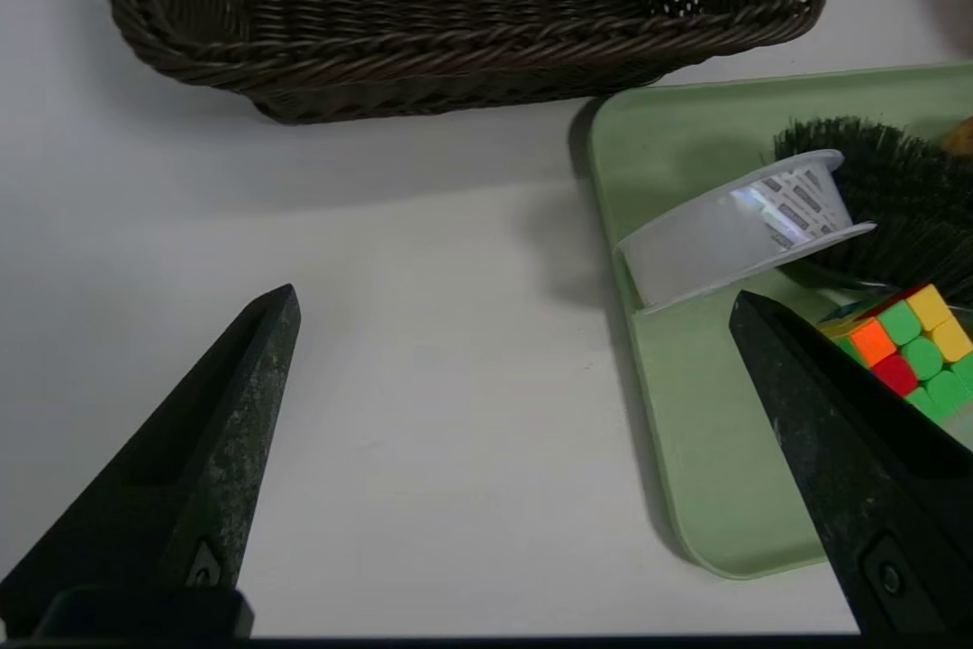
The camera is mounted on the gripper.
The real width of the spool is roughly 0.037 metres.
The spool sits 0.227 metres from the camera.
